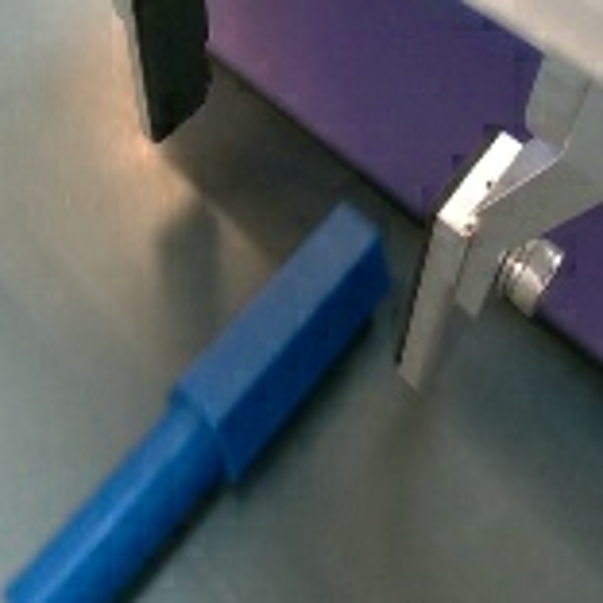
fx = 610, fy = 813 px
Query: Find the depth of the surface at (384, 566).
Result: Maybe 12.9 cm.
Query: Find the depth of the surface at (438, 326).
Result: Maybe 12.3 cm.
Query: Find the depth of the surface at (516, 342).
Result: Maybe 16.0 cm.
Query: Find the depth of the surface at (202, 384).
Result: Maybe 12.4 cm.
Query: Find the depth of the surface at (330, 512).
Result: Maybe 13.4 cm.
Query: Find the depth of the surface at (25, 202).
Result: Maybe 17.2 cm.
